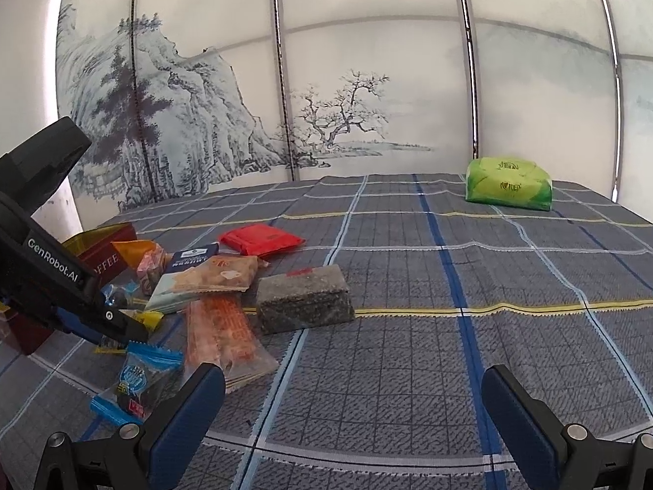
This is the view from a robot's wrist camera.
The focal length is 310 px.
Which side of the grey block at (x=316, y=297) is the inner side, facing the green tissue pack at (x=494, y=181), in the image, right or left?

Right

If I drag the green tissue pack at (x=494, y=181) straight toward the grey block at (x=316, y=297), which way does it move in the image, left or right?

Left

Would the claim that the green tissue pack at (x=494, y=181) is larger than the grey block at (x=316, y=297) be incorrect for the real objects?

No

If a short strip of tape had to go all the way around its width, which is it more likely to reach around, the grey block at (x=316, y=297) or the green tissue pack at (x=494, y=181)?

The grey block

